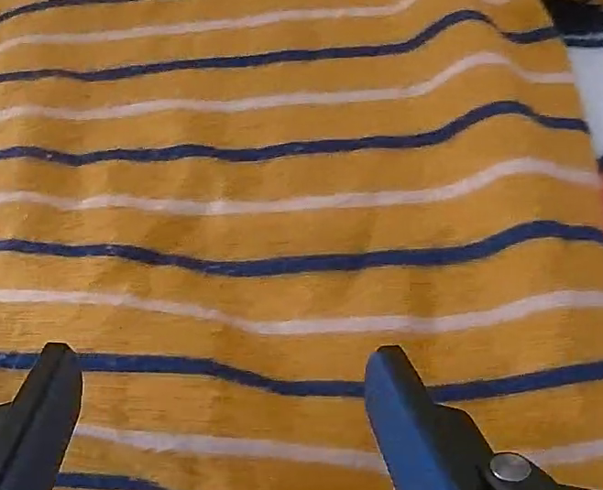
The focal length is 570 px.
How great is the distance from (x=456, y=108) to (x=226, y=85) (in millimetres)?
83

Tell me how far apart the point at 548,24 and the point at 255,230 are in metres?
0.141

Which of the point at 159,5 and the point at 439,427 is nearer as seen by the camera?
the point at 439,427

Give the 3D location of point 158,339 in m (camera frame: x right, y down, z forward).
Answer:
(-0.041, 0.028, 0.160)

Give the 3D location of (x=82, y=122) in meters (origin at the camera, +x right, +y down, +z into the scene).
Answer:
(-0.081, -0.045, 0.195)

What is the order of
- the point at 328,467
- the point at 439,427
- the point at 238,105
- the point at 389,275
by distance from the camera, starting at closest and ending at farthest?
1. the point at 439,427
2. the point at 328,467
3. the point at 389,275
4. the point at 238,105

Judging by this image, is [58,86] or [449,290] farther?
[58,86]

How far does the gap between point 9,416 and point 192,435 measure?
0.072 metres

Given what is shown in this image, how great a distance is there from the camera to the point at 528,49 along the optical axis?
0.193 meters

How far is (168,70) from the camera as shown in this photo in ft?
0.668

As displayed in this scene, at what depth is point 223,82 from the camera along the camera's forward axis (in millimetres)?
200

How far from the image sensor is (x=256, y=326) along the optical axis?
6.44 inches

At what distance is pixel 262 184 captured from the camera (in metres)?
0.183

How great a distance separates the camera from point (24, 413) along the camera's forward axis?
83 millimetres

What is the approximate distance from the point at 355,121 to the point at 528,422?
0.367 feet

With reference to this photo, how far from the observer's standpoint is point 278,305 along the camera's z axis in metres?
0.166

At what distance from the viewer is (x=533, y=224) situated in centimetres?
16.1

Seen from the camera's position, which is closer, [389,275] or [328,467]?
[328,467]

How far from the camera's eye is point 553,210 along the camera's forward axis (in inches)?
6.44

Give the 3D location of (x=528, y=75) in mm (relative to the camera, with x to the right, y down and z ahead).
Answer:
(84, -59, 186)

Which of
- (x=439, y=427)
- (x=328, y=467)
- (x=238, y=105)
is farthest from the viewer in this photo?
(x=238, y=105)

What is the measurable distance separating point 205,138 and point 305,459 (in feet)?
0.363

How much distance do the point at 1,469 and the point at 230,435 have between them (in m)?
0.084
